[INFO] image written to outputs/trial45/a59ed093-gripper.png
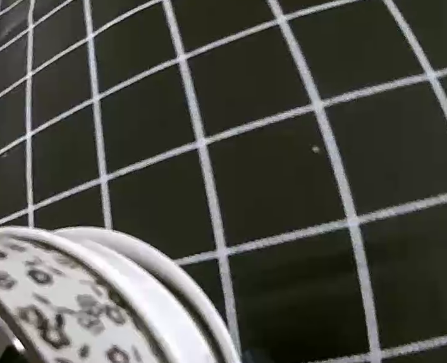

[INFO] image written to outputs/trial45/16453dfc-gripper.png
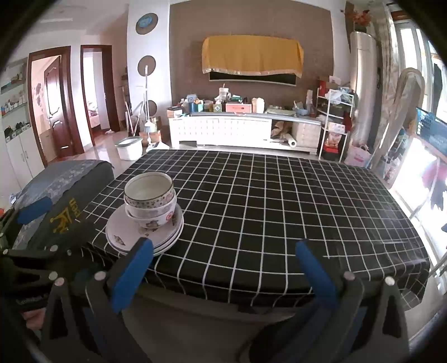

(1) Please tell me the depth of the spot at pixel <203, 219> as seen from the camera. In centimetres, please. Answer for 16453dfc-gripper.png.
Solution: 42 centimetres
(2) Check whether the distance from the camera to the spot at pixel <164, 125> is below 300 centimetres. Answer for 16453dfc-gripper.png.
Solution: yes
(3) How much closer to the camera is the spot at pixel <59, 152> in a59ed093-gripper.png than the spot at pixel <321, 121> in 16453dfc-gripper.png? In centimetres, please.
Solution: 142 centimetres
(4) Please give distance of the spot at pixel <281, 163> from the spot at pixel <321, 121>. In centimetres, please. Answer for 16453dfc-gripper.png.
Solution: 146 centimetres
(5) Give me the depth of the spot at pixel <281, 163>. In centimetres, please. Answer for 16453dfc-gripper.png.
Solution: 67 centimetres
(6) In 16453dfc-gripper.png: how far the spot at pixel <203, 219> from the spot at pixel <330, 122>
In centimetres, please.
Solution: 181 centimetres
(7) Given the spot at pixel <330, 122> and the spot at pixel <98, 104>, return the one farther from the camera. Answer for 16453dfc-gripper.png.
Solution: the spot at pixel <98, 104>
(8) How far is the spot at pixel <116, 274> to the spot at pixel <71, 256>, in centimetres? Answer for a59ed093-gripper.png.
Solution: 1 centimetre
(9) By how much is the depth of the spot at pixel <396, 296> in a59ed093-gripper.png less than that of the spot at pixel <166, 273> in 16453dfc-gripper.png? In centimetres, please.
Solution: 17 centimetres
